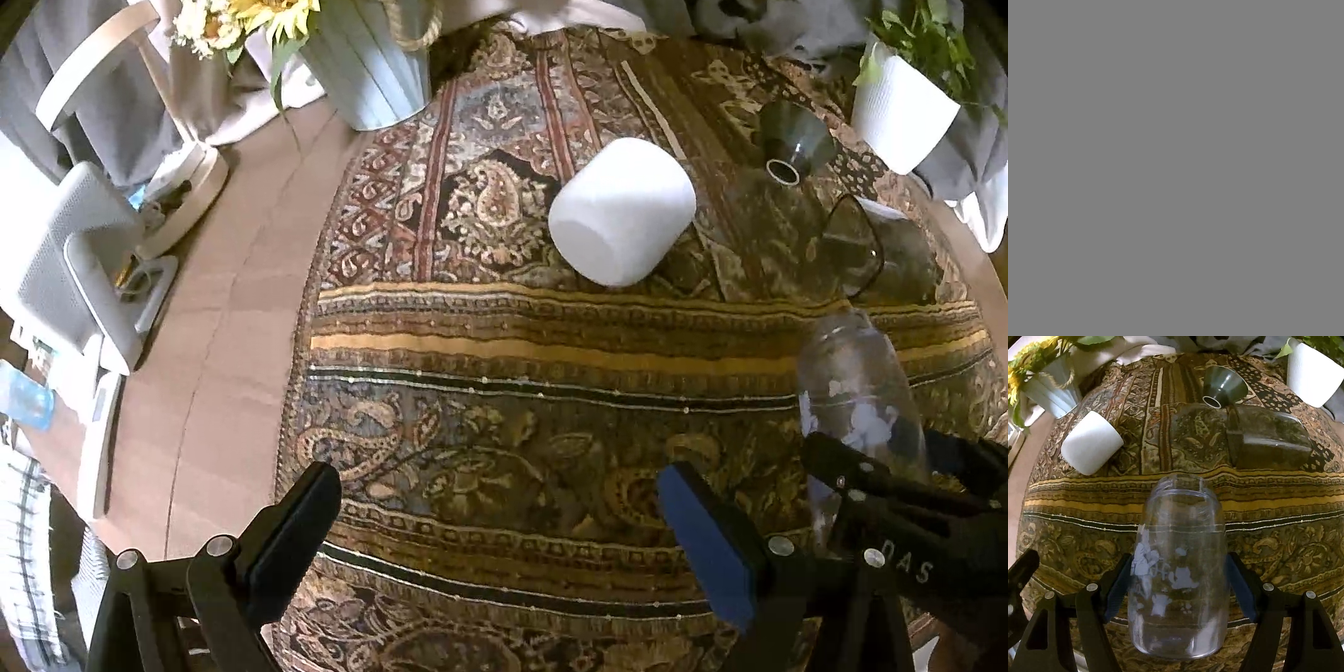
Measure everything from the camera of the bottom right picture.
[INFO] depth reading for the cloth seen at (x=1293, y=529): 5.5 in
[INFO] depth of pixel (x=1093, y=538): 6.6 in
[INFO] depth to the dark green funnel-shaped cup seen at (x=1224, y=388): 7.1 in
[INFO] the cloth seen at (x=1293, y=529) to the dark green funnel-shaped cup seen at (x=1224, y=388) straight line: 8.2 in
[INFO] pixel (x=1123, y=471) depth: 7.5 in
